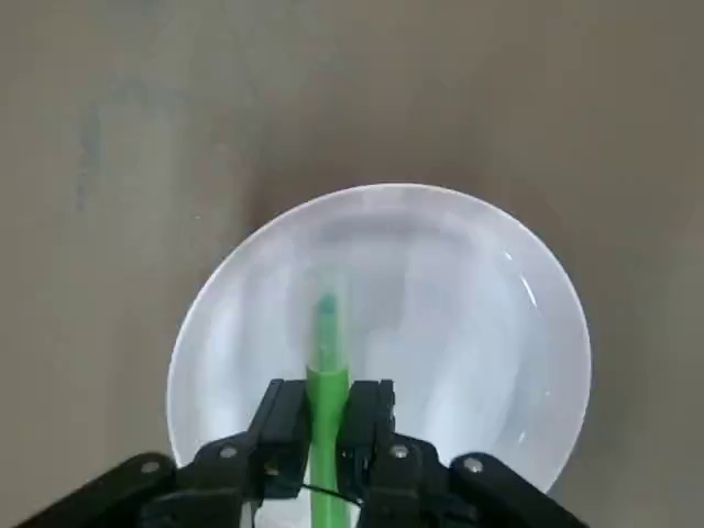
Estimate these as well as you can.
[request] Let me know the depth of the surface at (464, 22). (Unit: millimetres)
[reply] ~176 millimetres
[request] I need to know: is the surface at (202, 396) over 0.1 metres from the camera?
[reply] yes
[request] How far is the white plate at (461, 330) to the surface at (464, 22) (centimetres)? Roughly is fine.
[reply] ~13 centimetres
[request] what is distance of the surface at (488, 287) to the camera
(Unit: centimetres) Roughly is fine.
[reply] ~19 centimetres
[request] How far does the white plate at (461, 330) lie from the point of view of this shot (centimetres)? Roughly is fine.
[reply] ~20 centimetres
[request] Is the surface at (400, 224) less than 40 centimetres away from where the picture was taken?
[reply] yes
